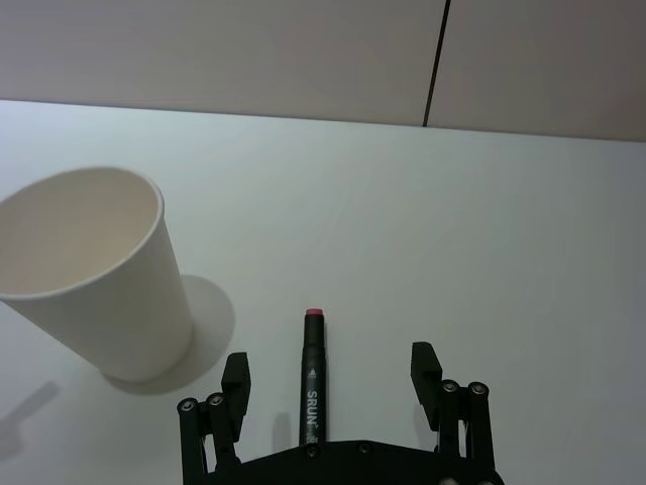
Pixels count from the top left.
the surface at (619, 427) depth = 23.9 cm
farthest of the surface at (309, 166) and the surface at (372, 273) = the surface at (309, 166)
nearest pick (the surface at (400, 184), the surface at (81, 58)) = the surface at (400, 184)
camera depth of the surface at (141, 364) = 24.1 cm
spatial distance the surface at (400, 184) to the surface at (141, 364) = 27.1 cm
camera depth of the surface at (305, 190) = 38.5 cm
